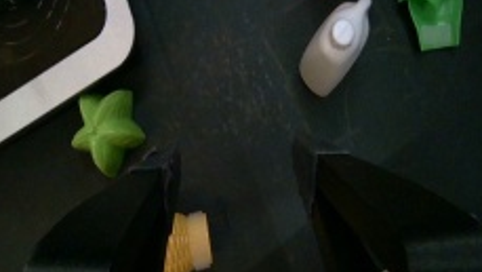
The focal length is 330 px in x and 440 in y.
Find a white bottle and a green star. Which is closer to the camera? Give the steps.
White bottle: at (335, 47), depth ~ 17.5 cm
Green star: at (104, 131), depth ~ 21.5 cm
Compare the depths: 17.5 < 21.5
Closer to the camera: white bottle
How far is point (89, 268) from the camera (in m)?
0.071
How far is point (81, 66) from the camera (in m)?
0.224
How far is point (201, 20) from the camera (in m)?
0.250
